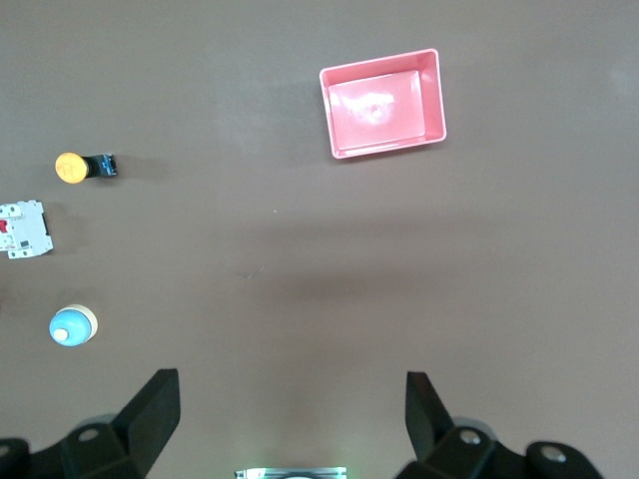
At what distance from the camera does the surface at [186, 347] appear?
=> 629 millimeters.
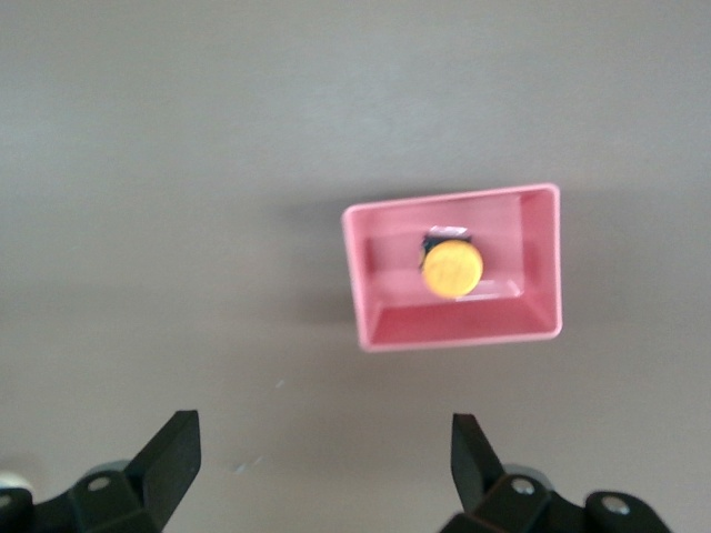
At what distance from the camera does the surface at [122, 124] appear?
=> 378 millimeters.
